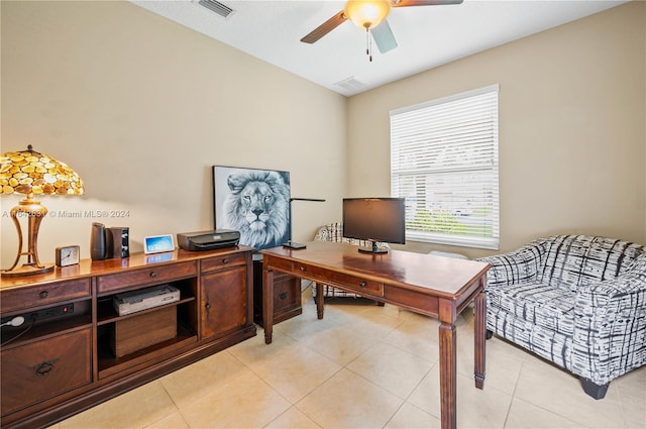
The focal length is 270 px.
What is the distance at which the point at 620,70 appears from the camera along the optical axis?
7.56 ft

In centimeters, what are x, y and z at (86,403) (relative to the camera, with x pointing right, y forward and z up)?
(-142, 160, -113)

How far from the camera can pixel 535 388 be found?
174 cm

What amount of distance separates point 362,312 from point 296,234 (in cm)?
129

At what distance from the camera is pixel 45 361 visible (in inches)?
58.9

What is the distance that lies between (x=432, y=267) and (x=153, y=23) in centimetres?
301

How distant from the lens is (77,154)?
77.3 inches

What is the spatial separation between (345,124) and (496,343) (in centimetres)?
341

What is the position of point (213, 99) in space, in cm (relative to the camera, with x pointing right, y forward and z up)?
(-111, 269, 116)

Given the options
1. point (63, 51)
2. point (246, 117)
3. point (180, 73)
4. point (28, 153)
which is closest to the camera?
point (28, 153)

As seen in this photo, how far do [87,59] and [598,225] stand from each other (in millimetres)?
4488

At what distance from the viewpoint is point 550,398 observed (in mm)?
1652

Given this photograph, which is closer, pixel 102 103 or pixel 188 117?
pixel 102 103

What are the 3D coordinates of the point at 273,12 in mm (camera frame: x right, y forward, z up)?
(-431, 2299, 1740)

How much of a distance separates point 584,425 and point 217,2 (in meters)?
3.74

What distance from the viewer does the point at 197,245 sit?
2.21 m

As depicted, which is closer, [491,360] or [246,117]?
[491,360]

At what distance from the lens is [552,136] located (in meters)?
2.62

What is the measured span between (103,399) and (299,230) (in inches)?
93.5

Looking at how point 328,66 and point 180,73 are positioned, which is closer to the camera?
point 180,73

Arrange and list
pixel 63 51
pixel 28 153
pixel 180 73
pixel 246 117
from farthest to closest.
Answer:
pixel 246 117 > pixel 180 73 > pixel 63 51 > pixel 28 153

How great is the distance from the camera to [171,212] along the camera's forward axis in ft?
7.99

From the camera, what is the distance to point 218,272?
2213 millimetres
